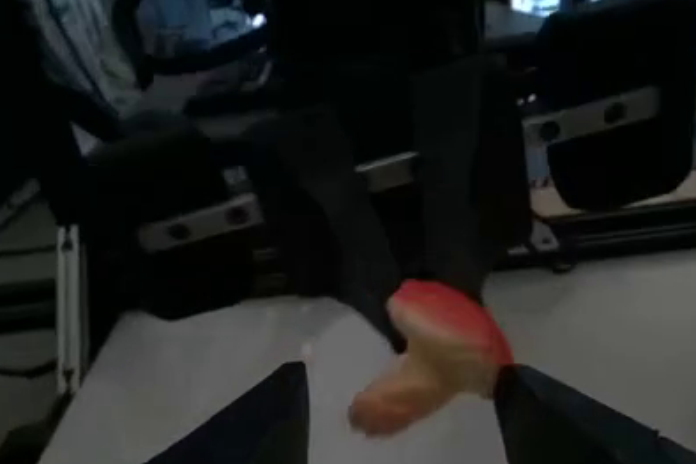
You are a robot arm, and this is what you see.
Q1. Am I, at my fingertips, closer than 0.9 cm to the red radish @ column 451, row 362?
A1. no

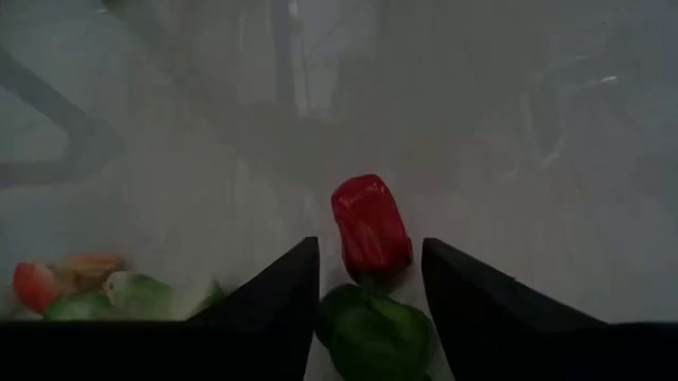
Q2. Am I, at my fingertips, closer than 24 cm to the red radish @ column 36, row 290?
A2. yes

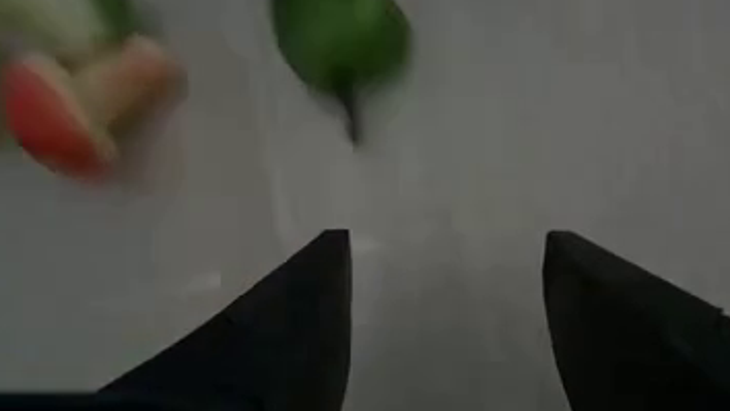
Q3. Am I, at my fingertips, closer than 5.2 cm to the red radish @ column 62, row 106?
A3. no

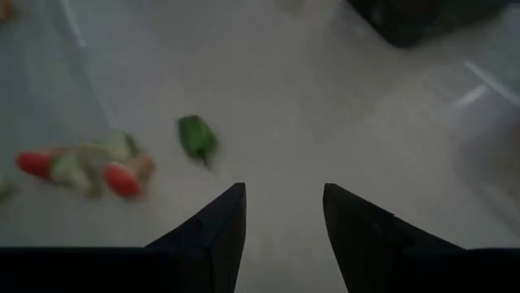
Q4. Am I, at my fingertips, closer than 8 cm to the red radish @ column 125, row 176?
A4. no

